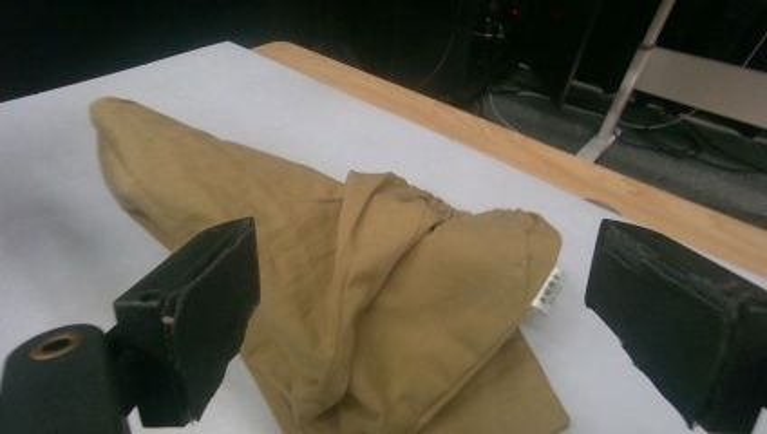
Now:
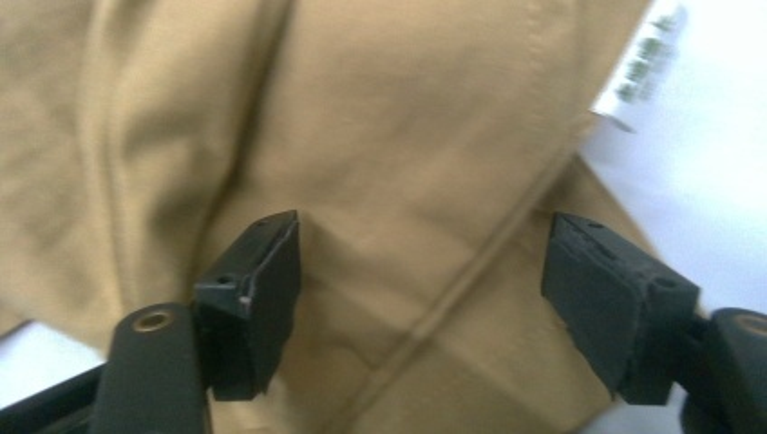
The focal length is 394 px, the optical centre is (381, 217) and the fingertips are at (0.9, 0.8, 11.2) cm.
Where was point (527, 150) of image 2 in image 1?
[504, 316]
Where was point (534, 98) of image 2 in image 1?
[509, 295]
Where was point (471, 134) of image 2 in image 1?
[482, 304]
